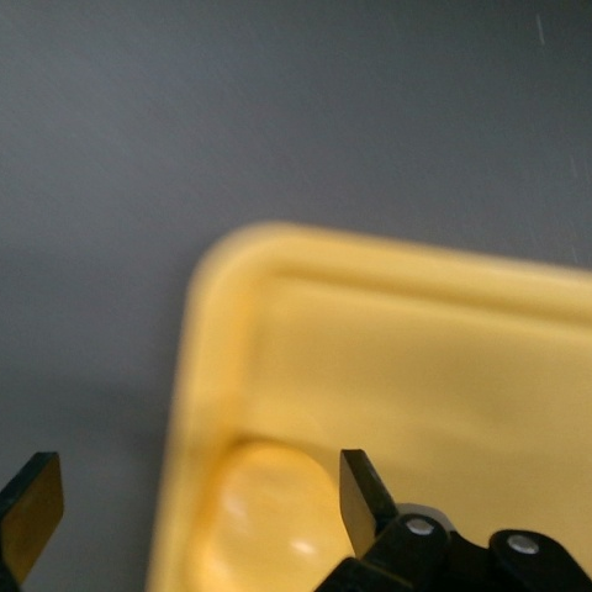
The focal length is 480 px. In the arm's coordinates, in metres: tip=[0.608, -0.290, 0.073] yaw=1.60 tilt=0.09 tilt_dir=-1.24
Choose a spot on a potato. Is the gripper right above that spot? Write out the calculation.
Potato: pixel (267, 519)
Spot straight below the gripper: (219, 423)
Gap right in the image ≈ 0.022 m
Gap up in the image ≈ -0.034 m
Image right, in the arm's axes = (cos(yaw), sin(yaw)) = (cos(1.60), sin(1.60)) = (-0.029, 1.000)
Image up, in the arm's axes = (-sin(yaw), cos(yaw)) = (-1.000, -0.029)
Move = gap right × image right + gap up × image up = 0.022 × (-0.029, 1.000) + (-0.034) × (-1.000, -0.029) = (0.033, 0.023) m
New position = tip + move = (0.608, -0.290) + (0.033, 0.023) = (0.641, -0.267) m
Length of the move = √(0.033² + 0.023²) = 0.040 m
Lined up (within 0.02 m)? 0.040 ≥ 0.02, so no
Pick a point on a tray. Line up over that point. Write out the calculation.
Tray: pixel (424, 358)
Spot straight below the gripper: (219, 423)
Gap right in the image ≈ 0.095 m
Gap up in the image ≈ 0.028 m
Image right, in the arm's axes = (cos(yaw), sin(yaw)) = (cos(1.60), sin(1.60)) = (-0.029, 1.000)
Image up, in the arm's axes = (-sin(yaw), cos(yaw)) = (-1.000, -0.029)
Move = gap right × image right + gap up × image up = 0.095 × (-0.029, 1.000) + 0.028 × (-1.000, -0.029) = (-0.031, 0.094) m
New position = tip + move = (0.608, -0.290) + (-0.031, 0.094) = (0.577, -0.196) m
Length of the move = √((-0.031)² + 0.094²) = 0.099 m
Lined up to begin with (within 0.02 m)? 0.099 ≥ 0.02, so no
